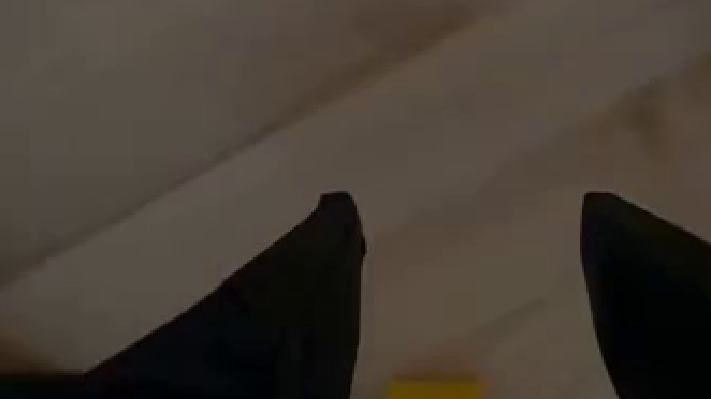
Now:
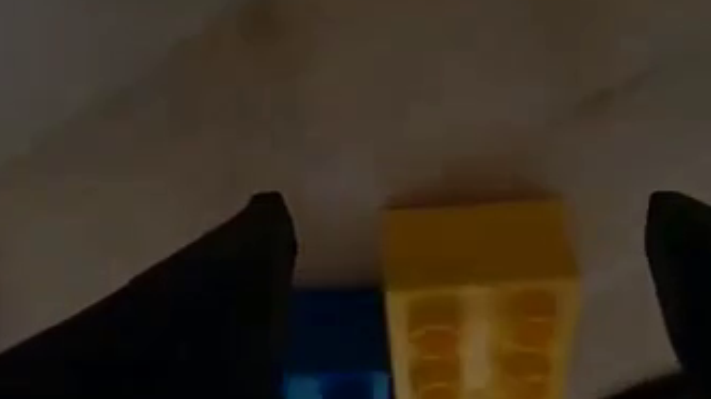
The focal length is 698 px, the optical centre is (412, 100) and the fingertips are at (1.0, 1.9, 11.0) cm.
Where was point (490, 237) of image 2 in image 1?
[444, 394]
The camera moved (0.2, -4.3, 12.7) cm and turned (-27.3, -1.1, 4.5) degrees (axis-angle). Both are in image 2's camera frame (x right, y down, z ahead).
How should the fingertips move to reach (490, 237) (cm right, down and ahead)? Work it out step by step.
Match in image 1: (444, 394)
Lens distortion: small
Without the rotation = (444, 394) rotated by (27.3, 1.1, -4.5) degrees = (463, 42)
Shift in y = 42 - 237 = -195 px
Pixels from centre = 42 - 100 = -58 px
Depth = (focal length * move down - pixels from centre * move ahead) / shift = (698 * (-4.3) - (-58) * 12.7) / (-195) = (-3001.4 - (-736.6)) / (-195) = -2264.8 / (-195) = 11.6 cm
Right of the camera = (x - centre x) * depth / focal length = (490 - 412) * 11.6 / 698 = 1.3 cm
Down from the camera = (y - centre y) * depth / focal length = (237 - 100) * 11.6 / 698 = 2.3 cm
From the fingertips = (right, down, depth) - fingertips = (1.3, 2.3, 11.6) - (1.0, 1.9, 11.0) = (0.3, 0.4, 0.6) cm
Is that point where the fingertips would close? yes
